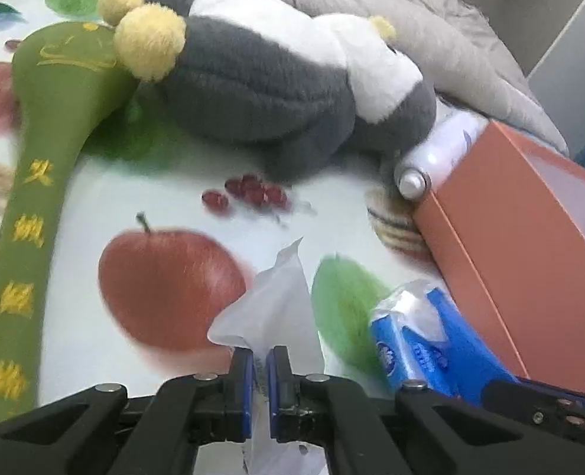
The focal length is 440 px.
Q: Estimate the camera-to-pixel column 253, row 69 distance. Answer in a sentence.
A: In camera coordinates, pixel column 253, row 69 has a depth of 10.4 in.
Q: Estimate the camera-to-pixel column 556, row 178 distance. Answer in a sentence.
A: In camera coordinates, pixel column 556, row 178 has a depth of 16.3 in.
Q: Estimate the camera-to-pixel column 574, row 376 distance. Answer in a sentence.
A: In camera coordinates, pixel column 574, row 376 has a depth of 9.4 in.
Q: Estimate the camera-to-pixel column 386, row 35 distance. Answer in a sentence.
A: In camera coordinates, pixel column 386, row 35 has a depth of 14.8 in.
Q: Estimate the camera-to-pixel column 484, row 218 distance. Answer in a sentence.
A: In camera coordinates, pixel column 484, row 218 has a depth of 13.1 in.
